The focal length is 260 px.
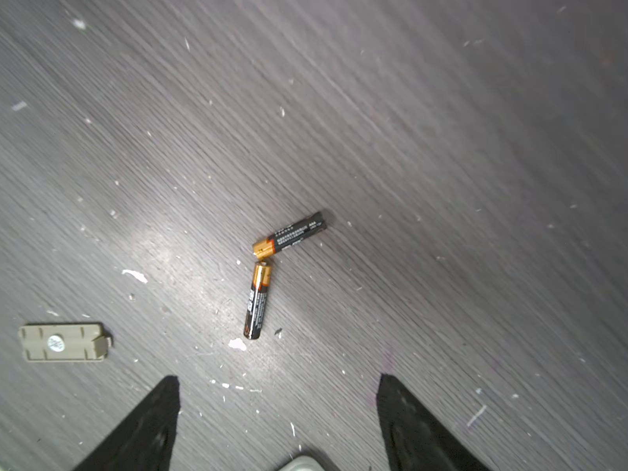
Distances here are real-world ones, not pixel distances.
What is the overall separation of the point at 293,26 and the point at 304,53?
1.4 centimetres

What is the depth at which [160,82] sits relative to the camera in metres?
0.138

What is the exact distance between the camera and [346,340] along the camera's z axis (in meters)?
0.165

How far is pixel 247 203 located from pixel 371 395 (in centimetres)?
13.7

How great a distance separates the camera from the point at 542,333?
17.2 cm

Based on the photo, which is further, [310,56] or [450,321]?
[450,321]

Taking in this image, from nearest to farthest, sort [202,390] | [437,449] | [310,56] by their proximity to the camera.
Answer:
[437,449] < [310,56] < [202,390]

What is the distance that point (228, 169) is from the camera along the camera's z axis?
0.147 metres

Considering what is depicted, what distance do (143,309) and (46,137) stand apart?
0.112m

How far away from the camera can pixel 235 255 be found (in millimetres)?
154

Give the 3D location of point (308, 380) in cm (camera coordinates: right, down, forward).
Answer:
(-0.4, 8.7, 16.7)

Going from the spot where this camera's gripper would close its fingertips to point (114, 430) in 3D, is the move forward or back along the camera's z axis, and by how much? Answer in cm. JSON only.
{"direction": "back", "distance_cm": 3.1}

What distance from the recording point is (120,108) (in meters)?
0.138

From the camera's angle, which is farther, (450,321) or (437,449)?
(450,321)

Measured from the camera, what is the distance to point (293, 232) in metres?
0.145

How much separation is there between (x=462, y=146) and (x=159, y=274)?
0.187 m

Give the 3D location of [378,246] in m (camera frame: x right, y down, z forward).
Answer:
(0.036, 0.006, 0.159)

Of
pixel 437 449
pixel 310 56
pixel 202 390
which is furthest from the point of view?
pixel 202 390

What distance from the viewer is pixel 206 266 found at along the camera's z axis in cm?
15.4

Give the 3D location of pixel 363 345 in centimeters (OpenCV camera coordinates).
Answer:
(2.9, 6.3, 16.6)

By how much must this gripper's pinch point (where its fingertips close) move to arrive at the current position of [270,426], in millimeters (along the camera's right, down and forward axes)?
(-16, 67, 77)

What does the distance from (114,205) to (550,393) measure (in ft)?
0.929

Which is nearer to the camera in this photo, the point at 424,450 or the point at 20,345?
the point at 424,450

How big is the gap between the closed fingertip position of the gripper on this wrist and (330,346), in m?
0.077

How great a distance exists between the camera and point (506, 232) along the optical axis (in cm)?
16.2

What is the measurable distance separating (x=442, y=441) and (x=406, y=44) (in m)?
0.160

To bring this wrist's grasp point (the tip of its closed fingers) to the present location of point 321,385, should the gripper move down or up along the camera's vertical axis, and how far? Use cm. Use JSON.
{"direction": "down", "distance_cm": 3.8}
